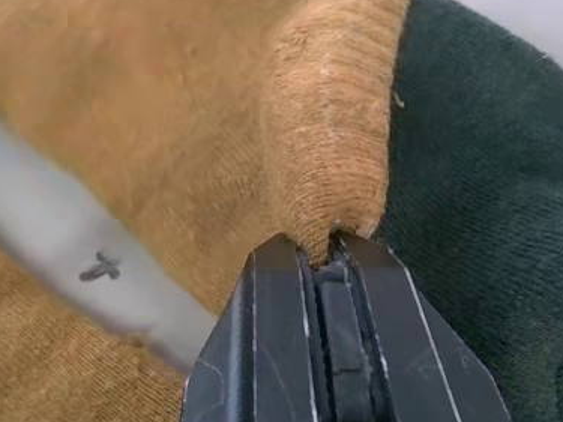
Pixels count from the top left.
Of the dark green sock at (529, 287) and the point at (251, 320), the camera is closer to the point at (251, 320).
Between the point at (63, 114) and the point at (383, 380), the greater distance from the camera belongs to the point at (63, 114).
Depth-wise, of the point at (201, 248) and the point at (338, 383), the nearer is the point at (338, 383).
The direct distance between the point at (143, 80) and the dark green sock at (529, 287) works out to 8.8 centimetres.
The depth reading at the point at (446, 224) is 11.5 centimetres.
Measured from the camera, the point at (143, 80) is 12.8 centimetres away.
